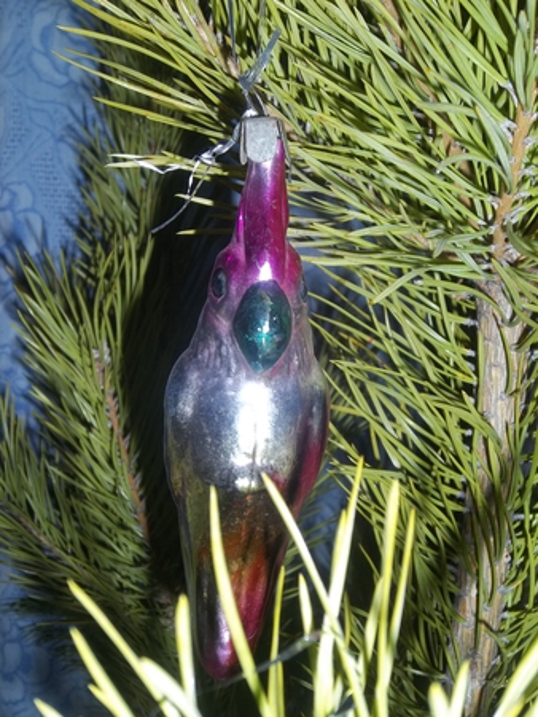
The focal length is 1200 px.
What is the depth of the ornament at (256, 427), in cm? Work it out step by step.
Edge pixels: (253, 119), (253, 647)
Physical span ≈ 11.2 cm
Apparent span = 647 - 119 = 528 px
Distance from the camera = focal length × physical span / apparent span = 1200 × 11.2 / 528 = 25.5 cm
